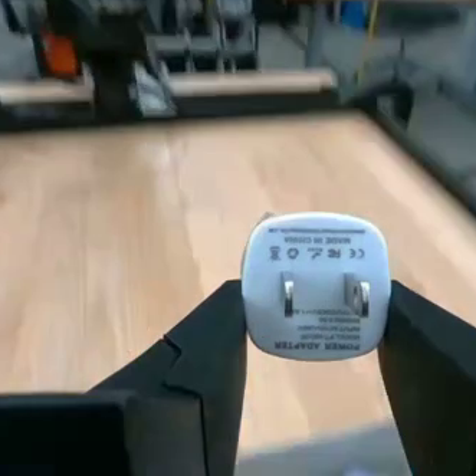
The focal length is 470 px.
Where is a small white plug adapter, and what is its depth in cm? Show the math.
Position in the image: (315, 304)
Endpoints: (242, 286), (390, 286)
Size in pixels = 390 - 242 = 148 px
Physical size ≈ 3.0 cm
Distance = focal length * physical size / size in pixels = 470 * 3.0 / 148 = 9.5 cm
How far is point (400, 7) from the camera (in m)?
2.91
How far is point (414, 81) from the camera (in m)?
3.25
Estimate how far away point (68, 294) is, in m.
0.38
